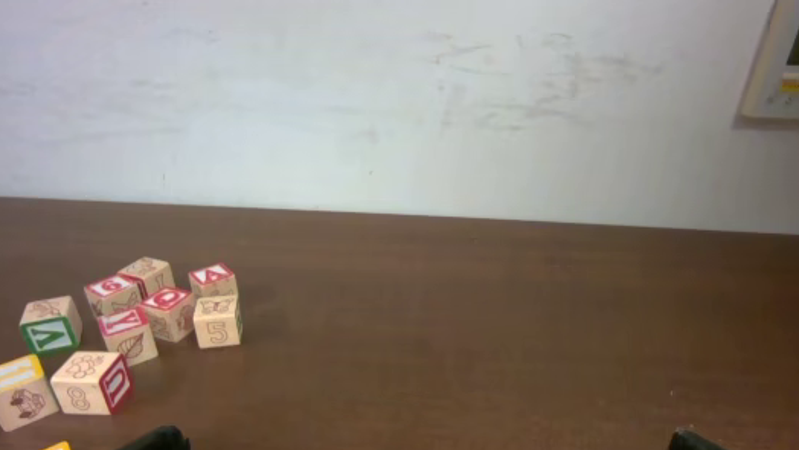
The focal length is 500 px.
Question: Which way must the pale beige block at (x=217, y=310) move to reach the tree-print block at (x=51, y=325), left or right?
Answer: left

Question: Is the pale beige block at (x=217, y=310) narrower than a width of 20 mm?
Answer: No.

